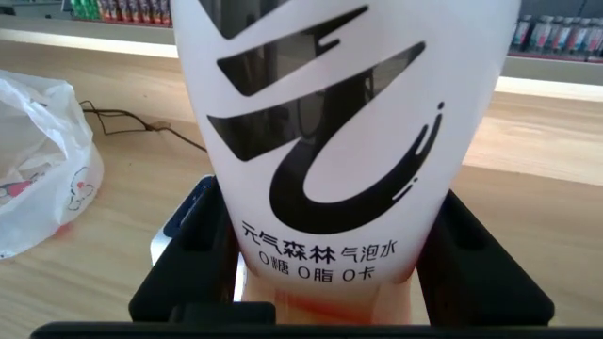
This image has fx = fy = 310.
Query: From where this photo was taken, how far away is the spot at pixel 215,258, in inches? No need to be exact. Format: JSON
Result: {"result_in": 3}
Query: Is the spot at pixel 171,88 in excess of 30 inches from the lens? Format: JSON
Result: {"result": false}
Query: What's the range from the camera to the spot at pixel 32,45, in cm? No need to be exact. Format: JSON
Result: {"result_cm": 60}
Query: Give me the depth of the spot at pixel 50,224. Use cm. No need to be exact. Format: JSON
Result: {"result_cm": 34}
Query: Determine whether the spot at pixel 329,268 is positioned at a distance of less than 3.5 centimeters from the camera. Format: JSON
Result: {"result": false}
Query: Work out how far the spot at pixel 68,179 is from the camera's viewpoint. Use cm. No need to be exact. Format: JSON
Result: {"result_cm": 37}
